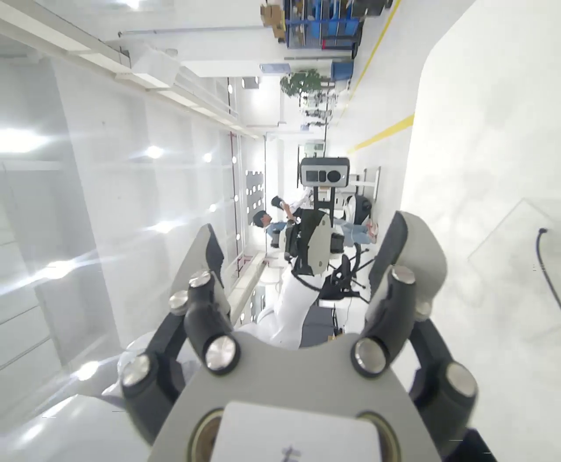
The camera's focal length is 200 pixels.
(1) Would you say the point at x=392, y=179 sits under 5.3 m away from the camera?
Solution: Yes
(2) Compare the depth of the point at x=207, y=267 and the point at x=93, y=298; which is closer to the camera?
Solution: point at x=207, y=267
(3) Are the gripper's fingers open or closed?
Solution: Open
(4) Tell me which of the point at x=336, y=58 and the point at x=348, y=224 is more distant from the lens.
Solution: point at x=336, y=58
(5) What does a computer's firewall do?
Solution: A firewall monitors network traffic and blocks connections that its rules don't allow.
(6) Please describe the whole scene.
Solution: The view is turned on its side and shows a large, bright indoor space with white walls and ceiling lights. A grey and black gripper fills the near part of the view, beside a smooth white surface with a dark cable on it. Farther back are people, equipment, a leafy plant and yellow lines on the floor.
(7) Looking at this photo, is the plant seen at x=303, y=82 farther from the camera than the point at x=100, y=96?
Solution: Yes
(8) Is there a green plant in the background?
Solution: Yes, there is a leafy green plant in the background.
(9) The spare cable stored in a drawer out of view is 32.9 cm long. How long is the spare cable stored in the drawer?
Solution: The spare cable is 32.9 cm long.
